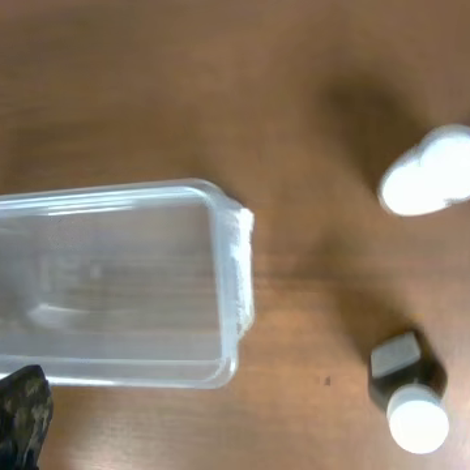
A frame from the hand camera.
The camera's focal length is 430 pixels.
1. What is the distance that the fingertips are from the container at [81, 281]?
About 34.8 cm
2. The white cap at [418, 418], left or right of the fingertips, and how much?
8.9 cm to the right
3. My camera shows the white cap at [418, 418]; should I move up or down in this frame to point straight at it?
Down
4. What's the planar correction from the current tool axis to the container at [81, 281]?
16.5 cm to the left, then 13.7 cm down
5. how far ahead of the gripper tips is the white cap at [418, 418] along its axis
About 9.5 cm
